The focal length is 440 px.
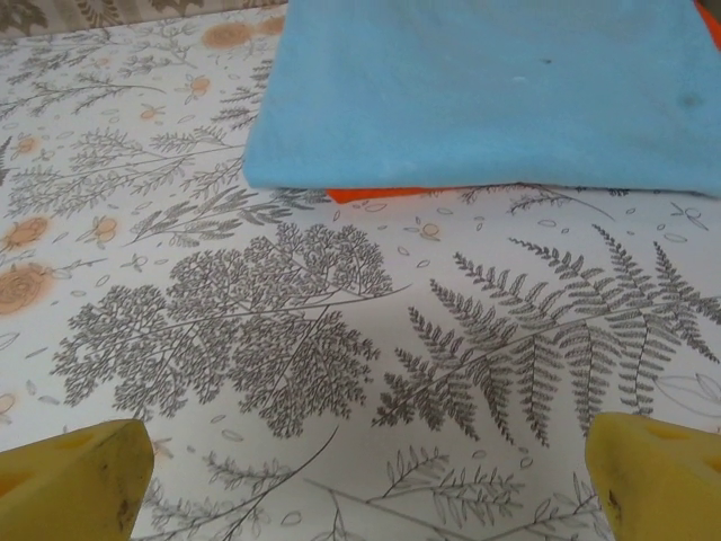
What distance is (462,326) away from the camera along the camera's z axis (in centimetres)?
19.2

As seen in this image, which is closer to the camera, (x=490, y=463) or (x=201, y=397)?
(x=490, y=463)

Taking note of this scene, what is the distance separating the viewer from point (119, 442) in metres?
0.08

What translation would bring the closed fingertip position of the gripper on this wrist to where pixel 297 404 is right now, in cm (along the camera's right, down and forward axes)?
(-2.8, 1.9, 8.4)

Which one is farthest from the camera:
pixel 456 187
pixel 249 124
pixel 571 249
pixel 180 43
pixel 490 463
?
pixel 180 43

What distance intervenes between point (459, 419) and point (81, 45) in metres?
0.40

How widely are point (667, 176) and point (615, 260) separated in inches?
1.76

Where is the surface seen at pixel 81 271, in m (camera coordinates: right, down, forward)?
(-0.144, 0.000, 0.222)

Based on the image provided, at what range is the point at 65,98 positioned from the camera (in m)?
0.31

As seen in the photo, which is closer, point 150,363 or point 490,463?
point 490,463

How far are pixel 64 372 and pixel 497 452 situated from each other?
185 mm

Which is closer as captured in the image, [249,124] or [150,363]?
[150,363]

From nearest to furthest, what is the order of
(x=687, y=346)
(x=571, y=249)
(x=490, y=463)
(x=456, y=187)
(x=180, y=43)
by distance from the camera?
(x=490, y=463) < (x=687, y=346) < (x=571, y=249) < (x=456, y=187) < (x=180, y=43)

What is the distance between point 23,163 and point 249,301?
0.19 m

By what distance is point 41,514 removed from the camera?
6.4cm

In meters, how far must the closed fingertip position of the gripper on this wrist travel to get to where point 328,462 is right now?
0.08

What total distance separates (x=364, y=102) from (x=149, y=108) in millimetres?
167

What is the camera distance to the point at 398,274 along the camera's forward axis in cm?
20.9

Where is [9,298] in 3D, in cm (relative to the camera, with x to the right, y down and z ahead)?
(-17.6, 1.4, 21.5)

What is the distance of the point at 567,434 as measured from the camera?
164 millimetres

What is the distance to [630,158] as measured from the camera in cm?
19.8

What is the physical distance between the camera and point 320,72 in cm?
23.7

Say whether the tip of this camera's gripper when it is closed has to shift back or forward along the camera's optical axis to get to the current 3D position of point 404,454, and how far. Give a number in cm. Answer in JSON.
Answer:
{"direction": "forward", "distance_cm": 7.1}

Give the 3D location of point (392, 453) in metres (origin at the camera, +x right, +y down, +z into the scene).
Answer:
(0.011, 0.069, 0.165)

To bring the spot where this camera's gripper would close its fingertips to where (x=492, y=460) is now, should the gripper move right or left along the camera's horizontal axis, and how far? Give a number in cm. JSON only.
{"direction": "right", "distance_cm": 4.6}

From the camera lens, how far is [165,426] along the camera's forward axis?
17.6cm

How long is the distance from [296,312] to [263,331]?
0.02m
